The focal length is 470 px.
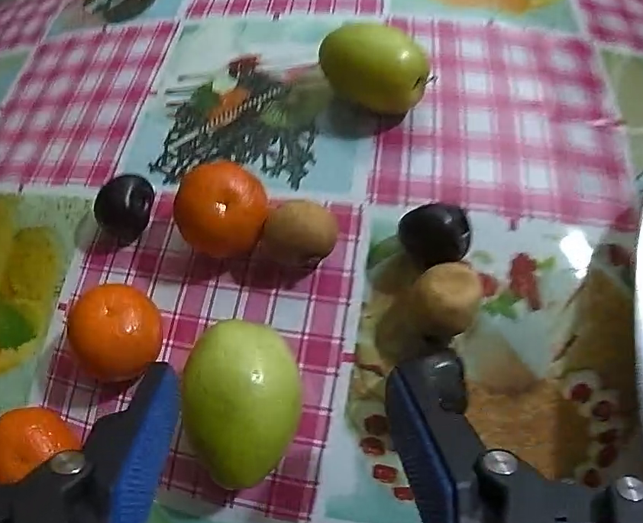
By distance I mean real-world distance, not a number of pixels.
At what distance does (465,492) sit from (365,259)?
0.11 metres

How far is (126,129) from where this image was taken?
0.725 ft

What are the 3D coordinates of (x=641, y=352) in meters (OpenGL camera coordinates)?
(0.100, -0.028, -0.120)

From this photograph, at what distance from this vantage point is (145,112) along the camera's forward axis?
0.22m

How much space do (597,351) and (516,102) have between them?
0.386 feet

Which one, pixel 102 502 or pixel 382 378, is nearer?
pixel 102 502

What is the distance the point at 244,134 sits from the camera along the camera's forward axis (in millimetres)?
209

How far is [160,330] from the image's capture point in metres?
0.16

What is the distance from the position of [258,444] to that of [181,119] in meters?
0.16

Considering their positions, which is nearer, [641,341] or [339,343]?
[641,341]

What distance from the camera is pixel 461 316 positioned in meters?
0.14

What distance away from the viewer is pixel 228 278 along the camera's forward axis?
18.0 cm

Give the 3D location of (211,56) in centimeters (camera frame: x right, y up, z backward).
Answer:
(-5.8, 11.2, -23.5)

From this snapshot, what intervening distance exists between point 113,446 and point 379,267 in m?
0.12

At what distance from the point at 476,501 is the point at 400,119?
0.553 feet

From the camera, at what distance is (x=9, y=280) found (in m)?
0.19

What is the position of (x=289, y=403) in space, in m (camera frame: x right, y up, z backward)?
(-0.009, -0.042, -0.133)

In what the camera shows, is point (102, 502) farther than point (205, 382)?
No

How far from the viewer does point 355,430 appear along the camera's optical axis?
0.15 metres

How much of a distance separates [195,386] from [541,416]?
0.12m

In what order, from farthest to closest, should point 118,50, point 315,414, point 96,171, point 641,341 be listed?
point 118,50
point 96,171
point 315,414
point 641,341

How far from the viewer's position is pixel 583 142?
0.19 metres

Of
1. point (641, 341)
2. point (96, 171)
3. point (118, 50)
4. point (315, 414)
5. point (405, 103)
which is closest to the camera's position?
point (641, 341)
